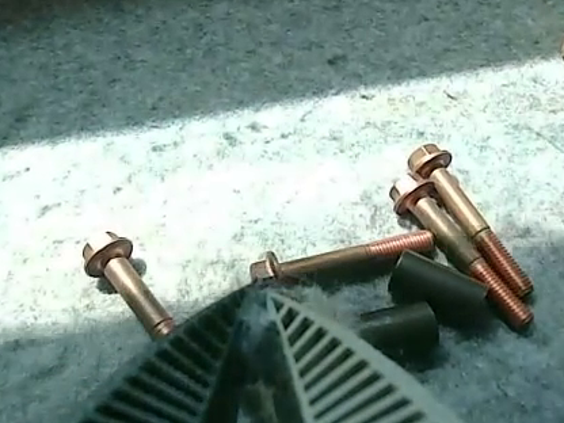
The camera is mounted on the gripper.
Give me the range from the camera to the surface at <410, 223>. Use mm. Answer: ~258 mm
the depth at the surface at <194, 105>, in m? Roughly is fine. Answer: ~0.30 m
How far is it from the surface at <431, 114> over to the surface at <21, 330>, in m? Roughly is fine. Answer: ~0.20 m
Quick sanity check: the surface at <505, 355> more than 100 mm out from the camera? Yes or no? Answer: yes
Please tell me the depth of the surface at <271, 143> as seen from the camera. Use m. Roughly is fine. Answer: ~0.29 m
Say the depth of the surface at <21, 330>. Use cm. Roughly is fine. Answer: ~23 cm
